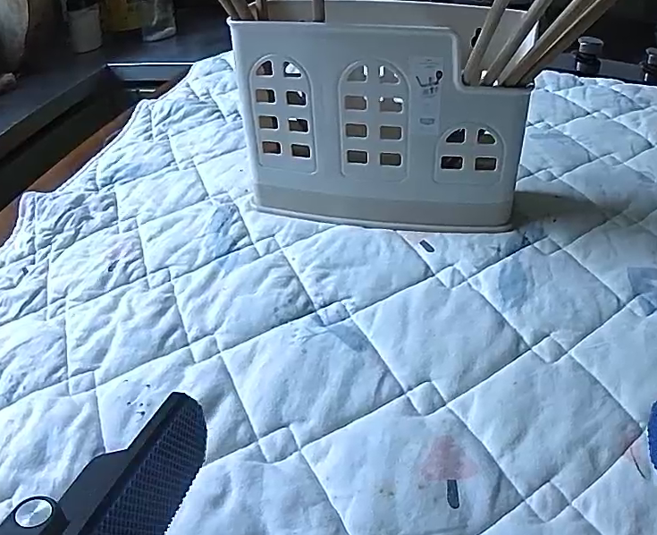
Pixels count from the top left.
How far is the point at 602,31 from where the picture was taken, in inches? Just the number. 32.7
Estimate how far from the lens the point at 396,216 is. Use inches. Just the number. 14.8
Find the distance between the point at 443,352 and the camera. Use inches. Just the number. 11.4
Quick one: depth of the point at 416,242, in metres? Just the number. 0.367
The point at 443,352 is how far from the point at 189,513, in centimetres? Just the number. 15.6
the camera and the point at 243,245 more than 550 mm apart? no
